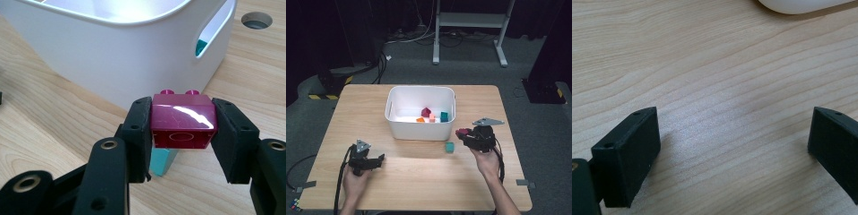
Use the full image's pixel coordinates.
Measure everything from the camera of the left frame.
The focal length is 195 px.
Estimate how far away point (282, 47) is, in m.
0.288
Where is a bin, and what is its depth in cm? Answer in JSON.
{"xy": [124, 57], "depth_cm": 14.0}
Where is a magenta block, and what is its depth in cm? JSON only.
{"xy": [182, 121], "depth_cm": 9.7}
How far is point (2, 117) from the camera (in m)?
0.283
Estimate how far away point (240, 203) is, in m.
0.183
